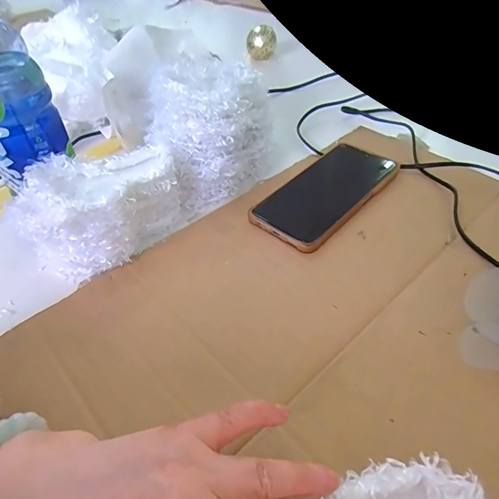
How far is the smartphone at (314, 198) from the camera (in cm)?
39.8
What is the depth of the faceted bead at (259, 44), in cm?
72.4
